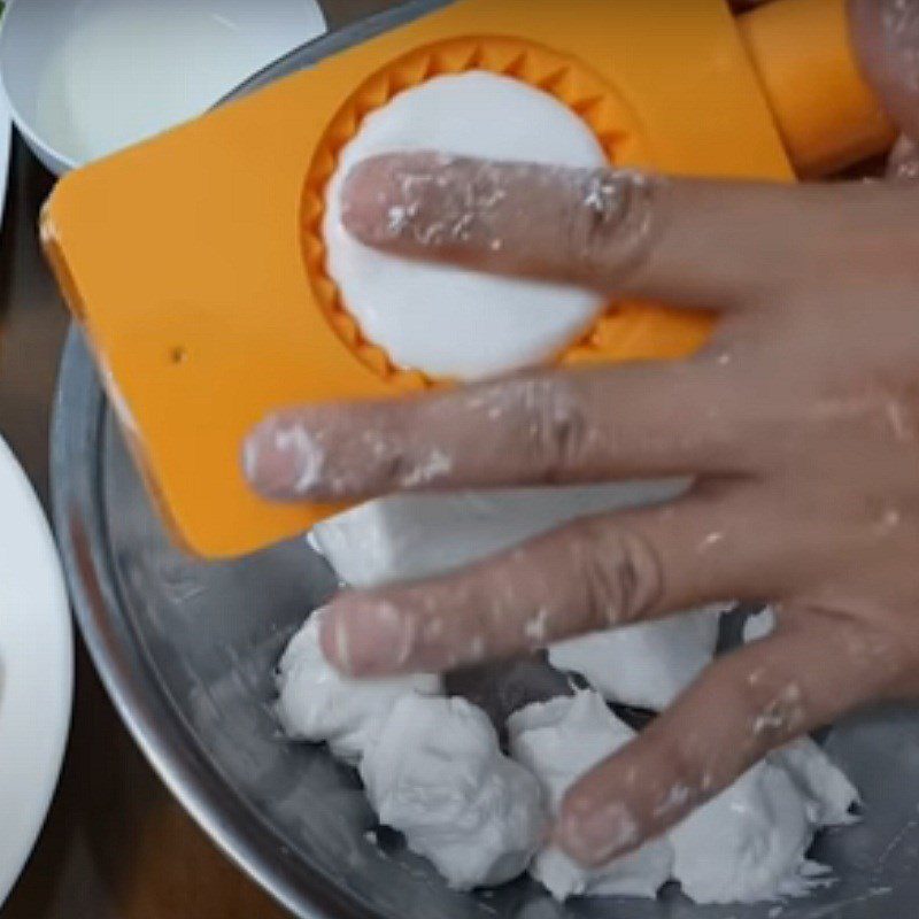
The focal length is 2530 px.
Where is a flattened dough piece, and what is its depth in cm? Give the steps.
Position in the image: (447, 294)
Endpoints: (447, 375), (477, 71)
Span in the image = sqrt((477 - 447)^2 + (375 - 71)^2) = 305 px
Real span: about 5.1 cm
Depth = focal length * real span / span in the image = 2530 * 5.1 / 305 = 42.3 cm
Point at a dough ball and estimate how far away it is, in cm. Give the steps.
Position in the image: (558, 769)
Endpoints: (551, 700), (616, 893)
Span in the image = sqrt((616 - 551)^2 + (893 - 700)^2) = 204 px
Real span: about 3.8 cm
Depth = focal length * real span / span in the image = 2530 * 3.8 / 204 = 47.1 cm
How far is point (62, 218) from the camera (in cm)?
41.5
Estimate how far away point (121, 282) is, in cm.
41.3
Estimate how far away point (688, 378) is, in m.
0.400
